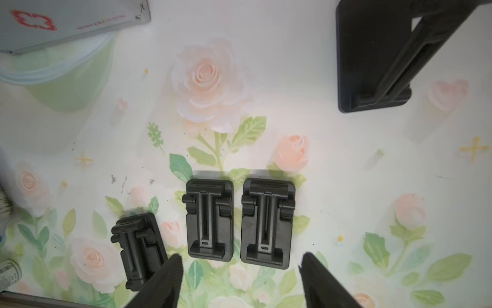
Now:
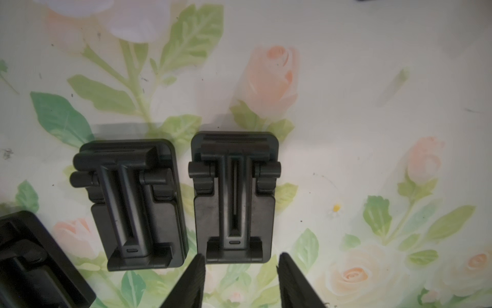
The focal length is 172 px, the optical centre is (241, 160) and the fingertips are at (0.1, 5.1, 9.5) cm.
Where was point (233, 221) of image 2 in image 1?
[265, 235]
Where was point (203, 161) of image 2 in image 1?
[250, 195]
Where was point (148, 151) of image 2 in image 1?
[222, 187]
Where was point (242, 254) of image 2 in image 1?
[269, 257]
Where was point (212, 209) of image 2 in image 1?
[252, 225]
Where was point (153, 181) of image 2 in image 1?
[222, 203]
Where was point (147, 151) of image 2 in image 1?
[221, 187]
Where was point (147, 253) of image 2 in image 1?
[212, 247]
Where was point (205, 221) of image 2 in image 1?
[247, 232]
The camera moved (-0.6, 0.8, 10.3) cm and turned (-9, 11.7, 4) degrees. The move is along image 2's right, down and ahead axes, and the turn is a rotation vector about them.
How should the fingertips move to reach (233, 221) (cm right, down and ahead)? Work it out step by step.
In image 1: (265, 235)
Lens distortion: small, but non-square pixels can throw off triangulation
Depth by eye ≈ 14.9 cm
Right of the camera ≈ -0.7 cm
Down from the camera ≈ 4.9 cm
Offset = (right, down, depth) - fingertips = (-0.7, 4.9, 14.9) - (0.1, 5.1, 9.5) = (-0.8, -0.2, 5.4) cm
Is that point where the fingertips would close? no
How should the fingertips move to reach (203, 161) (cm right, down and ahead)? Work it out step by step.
In image 1: (250, 195)
Lens distortion: small, but non-square pixels can throw off triangulation
Depth by eye ≈ 13.2 cm
Right of the camera = (x - centre x) × depth / focal length = (203 - 241) × 13.2 / 172 = -2.9 cm
Down from the camera = (y - centre y) × depth / focal length = (161 - 160) × 13.2 / 172 = 0.1 cm
Offset = (right, down, depth) - fingertips = (-2.9, 0.1, 13.2) - (0.1, 5.1, 9.5) = (-3.0, -5.0, 3.7) cm
Is that point where the fingertips would close? no
